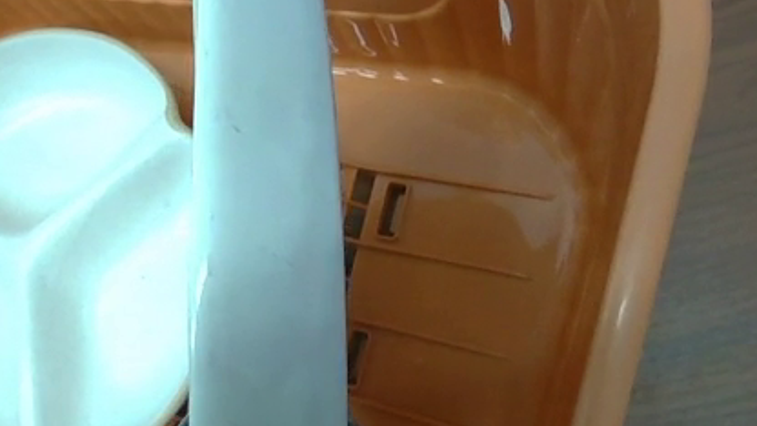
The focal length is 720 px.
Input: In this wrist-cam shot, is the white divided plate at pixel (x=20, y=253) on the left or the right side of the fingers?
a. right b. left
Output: b
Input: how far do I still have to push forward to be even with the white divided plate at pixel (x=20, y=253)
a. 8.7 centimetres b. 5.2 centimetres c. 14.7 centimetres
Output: c
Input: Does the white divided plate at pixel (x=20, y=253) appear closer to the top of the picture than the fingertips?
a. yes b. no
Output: a
